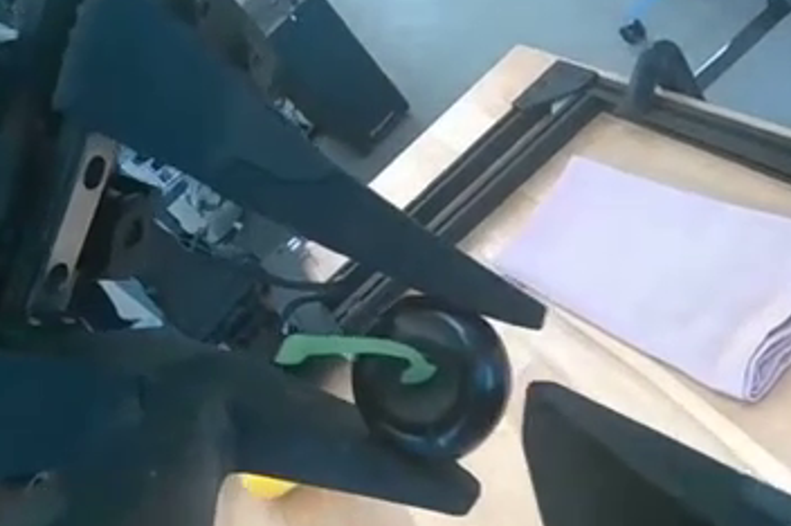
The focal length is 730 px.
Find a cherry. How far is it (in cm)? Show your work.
Location: (437, 381)
Edges: (396, 443), (468, 316)
Size in the image = sqrt((468 - 396)^2 + (443 - 316)^2) = 146 px
Real size ≈ 2.5 cm
Distance = focal length * real size / size in the image = 730 * 2.5 / 146 = 12.5 cm
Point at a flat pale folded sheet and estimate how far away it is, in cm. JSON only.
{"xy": [704, 288], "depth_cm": 45.1}
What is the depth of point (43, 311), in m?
0.129
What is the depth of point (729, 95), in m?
1.641
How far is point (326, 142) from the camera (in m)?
2.582
